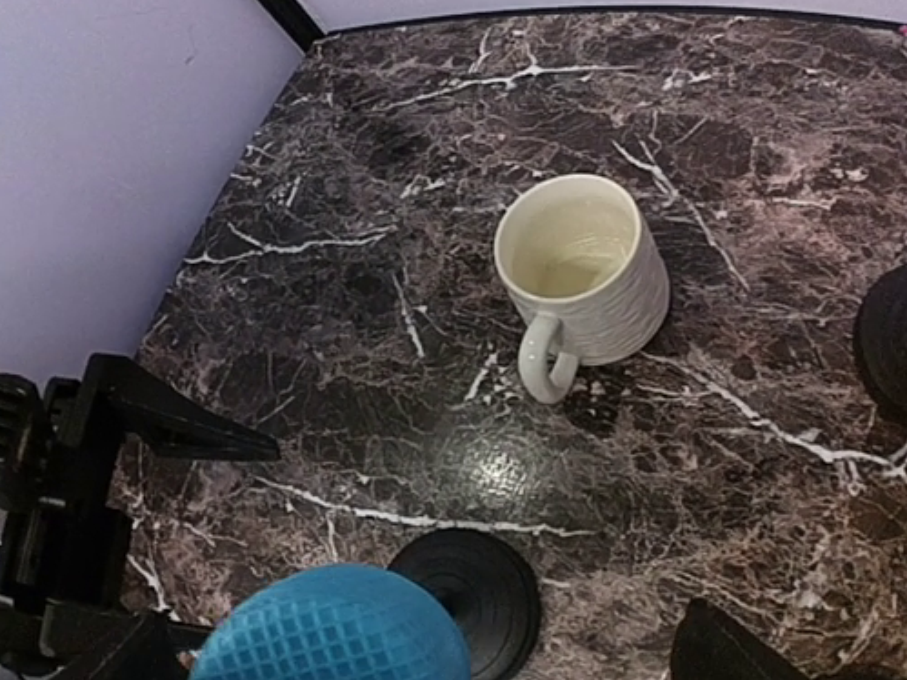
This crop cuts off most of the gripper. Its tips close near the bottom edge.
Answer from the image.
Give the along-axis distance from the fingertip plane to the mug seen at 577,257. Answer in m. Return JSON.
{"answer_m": 0.321}
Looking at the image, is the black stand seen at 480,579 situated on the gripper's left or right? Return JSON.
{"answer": "right"}
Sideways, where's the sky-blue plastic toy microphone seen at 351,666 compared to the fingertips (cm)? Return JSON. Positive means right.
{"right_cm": -1.1}
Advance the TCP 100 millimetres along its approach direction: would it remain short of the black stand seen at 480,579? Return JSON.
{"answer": true}
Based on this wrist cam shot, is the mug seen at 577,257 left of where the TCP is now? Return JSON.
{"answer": false}
